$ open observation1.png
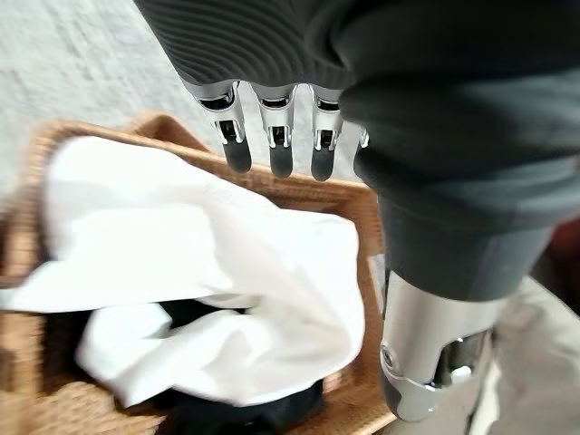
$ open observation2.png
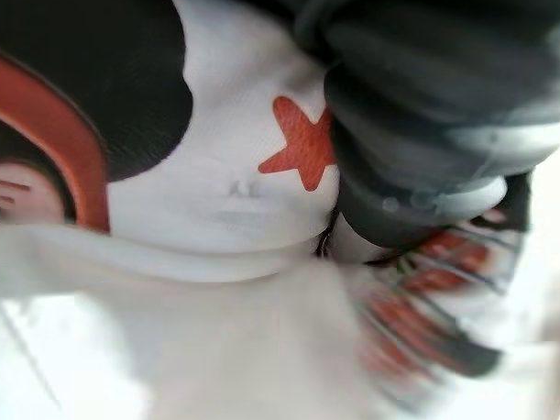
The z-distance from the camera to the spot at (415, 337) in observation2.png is 3.9 inches.
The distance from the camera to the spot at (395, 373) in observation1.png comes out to 3.3 inches.
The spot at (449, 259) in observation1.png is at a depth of 2.4 inches.
